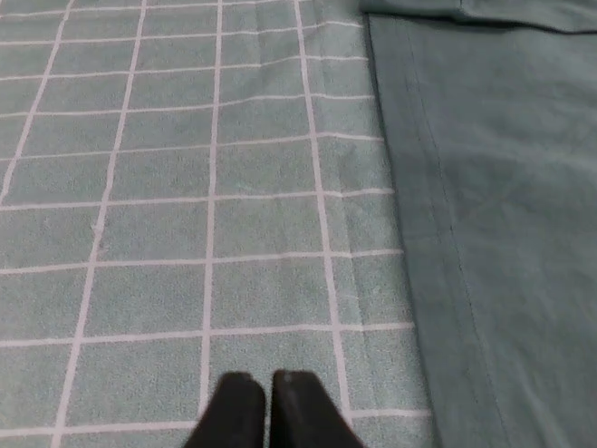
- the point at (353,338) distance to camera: 0.299 metres
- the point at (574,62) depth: 0.440 metres
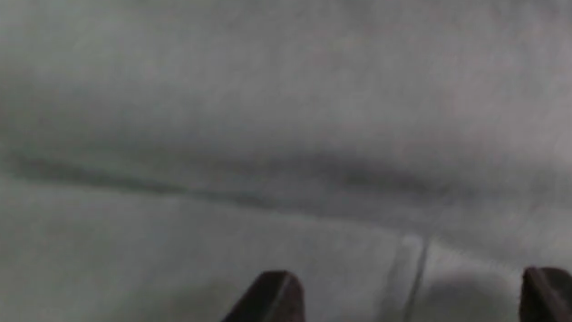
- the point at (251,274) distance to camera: 0.137 metres
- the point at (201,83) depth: 0.129 metres
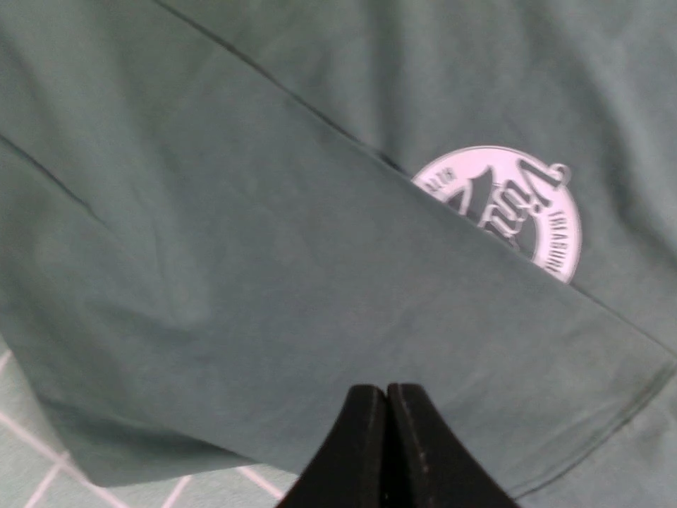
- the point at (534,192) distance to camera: 0.284 metres
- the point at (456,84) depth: 0.291 metres
